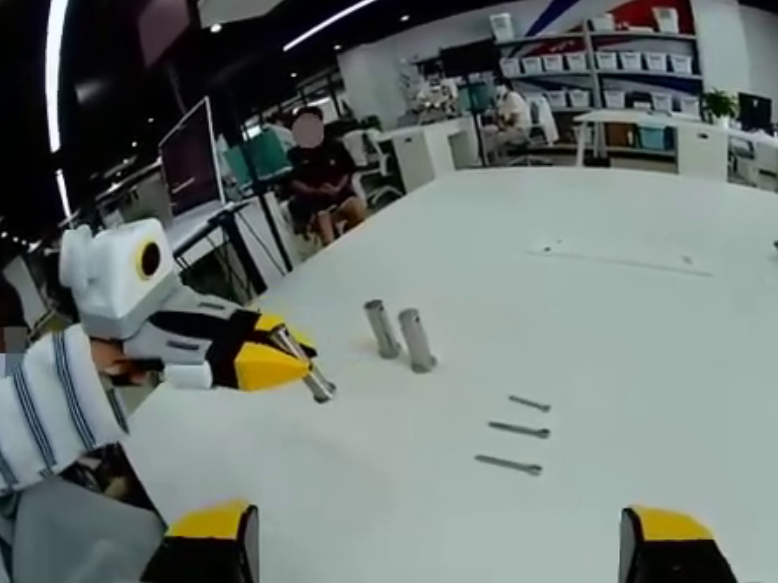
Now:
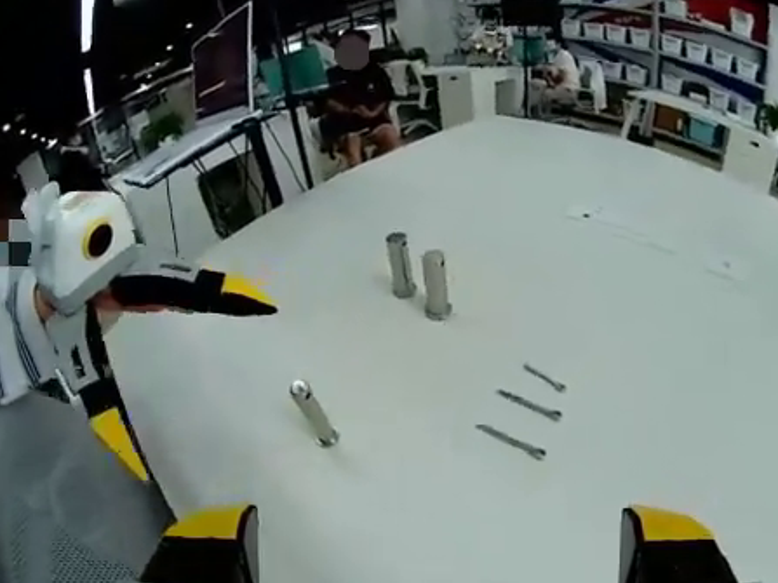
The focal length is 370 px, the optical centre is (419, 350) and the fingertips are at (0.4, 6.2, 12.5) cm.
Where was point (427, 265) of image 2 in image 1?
[404, 324]
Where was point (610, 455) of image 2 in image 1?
[601, 458]
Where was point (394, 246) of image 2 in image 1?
[373, 312]
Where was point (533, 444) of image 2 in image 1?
[527, 462]
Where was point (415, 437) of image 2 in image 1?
[419, 477]
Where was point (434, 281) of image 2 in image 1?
[414, 337]
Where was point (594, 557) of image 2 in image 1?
[592, 558]
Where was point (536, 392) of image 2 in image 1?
[524, 417]
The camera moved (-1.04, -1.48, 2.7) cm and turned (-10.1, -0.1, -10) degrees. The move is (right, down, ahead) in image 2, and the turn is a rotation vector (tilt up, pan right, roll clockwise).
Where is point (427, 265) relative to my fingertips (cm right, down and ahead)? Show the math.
Match in image 1: (404, 324)
Lens distortion: small
Corrected for the turn = (404, 324) rotated by (10.1, 0.1, 10) degrees = (415, 255)
Shift in x = 415 − 427 = -12 px
Pixels from centre = 415 − 419 = -4 px
Depth = (focal length × move right − pixels from centre × move ahead) / shift = (370 × (-1.04) − (-4) × 2.7) / (-12) = (-384.8 − (-10.8)) / (-12) = -374 / (-12) = 31.2 cm
Right of the camera = (x − centre x) × depth / focal length = (427 − 419) × 31.2 / 370 = 0.7 cm
Down from the camera = (y − centre y) × depth / focal length = (265 − 350) × 31.2 / 370 = -7.2 cm
From the fingertips = (right, down, depth) − fingertips = (0.7, -7.2, 31.2) − (0.4, 6.2, 12.5) = (0.3, -13.4, 18.7) cm
Between the fingers? no
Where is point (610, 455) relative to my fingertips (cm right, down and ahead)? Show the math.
Match in image 1: (601, 458)
Lens distortion: too large to triangulate
Depth by eye ≈ 23.3 cm
Right of the camera ≈ 13.7 cm
Down from the camera ≈ 7.5 cm
From the fingertips = (right, down, depth) − fingertips = (13.7, 7.5, 23.3) − (0.4, 6.2, 12.5) = (13.3, 1.3, 10.8) cm
Between the fingers? no
